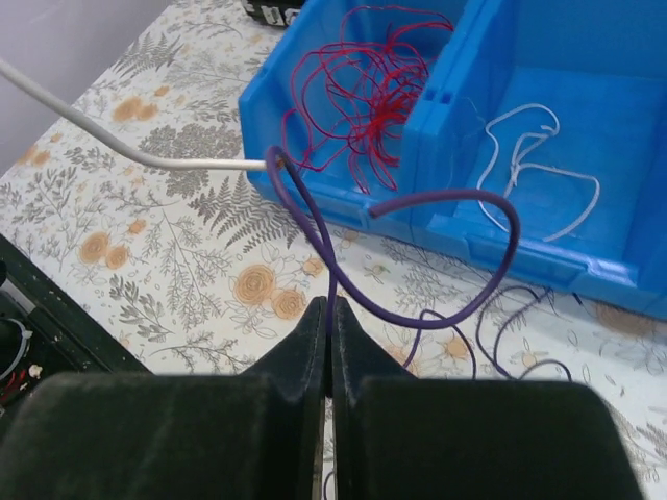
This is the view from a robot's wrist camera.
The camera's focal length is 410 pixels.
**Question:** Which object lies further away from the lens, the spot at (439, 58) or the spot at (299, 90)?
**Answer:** The spot at (299, 90)

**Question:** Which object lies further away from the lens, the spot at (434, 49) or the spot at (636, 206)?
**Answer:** The spot at (434, 49)

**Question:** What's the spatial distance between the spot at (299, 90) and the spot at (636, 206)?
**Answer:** 28.6 cm

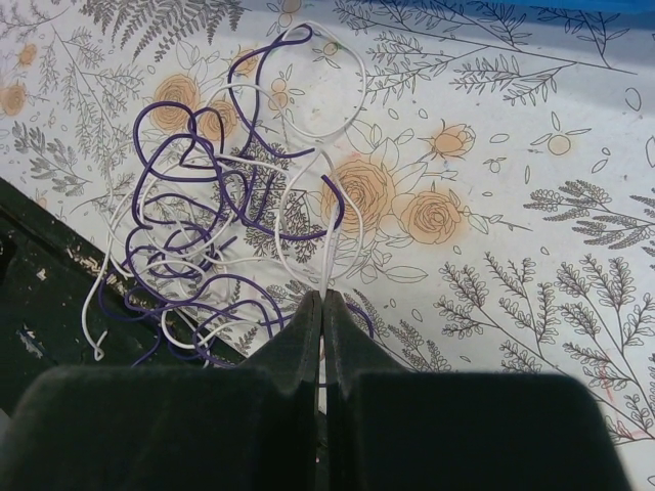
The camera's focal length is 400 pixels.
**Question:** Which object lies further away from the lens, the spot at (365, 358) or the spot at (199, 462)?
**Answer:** The spot at (365, 358)

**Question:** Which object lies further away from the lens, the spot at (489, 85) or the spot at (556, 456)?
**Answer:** The spot at (489, 85)

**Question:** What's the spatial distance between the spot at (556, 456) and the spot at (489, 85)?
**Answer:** 20.0 cm

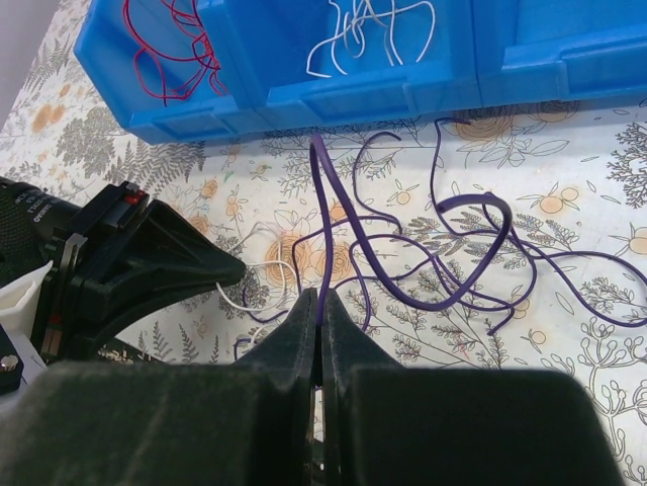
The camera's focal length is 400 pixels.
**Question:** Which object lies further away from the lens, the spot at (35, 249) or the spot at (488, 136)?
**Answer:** The spot at (488, 136)

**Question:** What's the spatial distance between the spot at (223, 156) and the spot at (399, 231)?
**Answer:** 19.0 cm

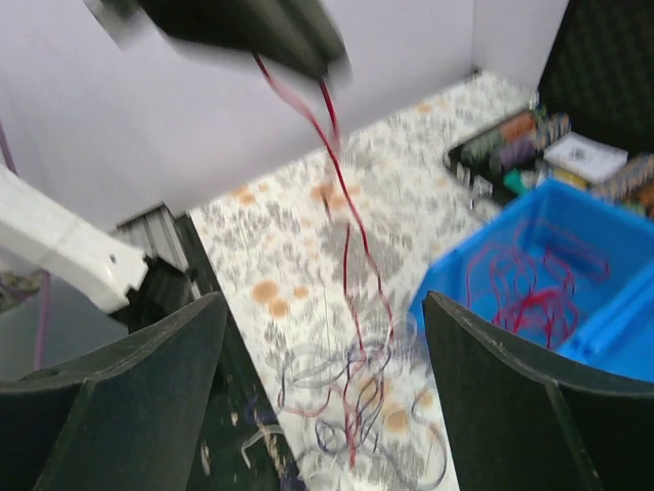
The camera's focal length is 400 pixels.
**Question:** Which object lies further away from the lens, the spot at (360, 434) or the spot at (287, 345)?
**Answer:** The spot at (287, 345)

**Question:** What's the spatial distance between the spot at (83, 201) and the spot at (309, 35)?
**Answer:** 71.7 cm

